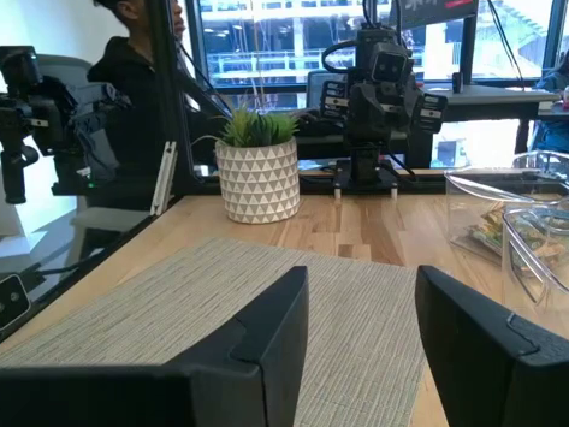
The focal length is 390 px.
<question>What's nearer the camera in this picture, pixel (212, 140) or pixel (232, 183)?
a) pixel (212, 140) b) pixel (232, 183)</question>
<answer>b)</answer>
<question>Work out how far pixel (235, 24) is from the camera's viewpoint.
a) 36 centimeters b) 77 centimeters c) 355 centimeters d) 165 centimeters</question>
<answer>c)</answer>
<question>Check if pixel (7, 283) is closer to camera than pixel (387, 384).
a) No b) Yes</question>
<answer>a)</answer>
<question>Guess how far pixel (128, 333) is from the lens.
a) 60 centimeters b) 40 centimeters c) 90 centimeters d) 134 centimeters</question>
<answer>b)</answer>
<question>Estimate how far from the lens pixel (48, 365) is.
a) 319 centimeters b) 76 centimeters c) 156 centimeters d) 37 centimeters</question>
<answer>d)</answer>
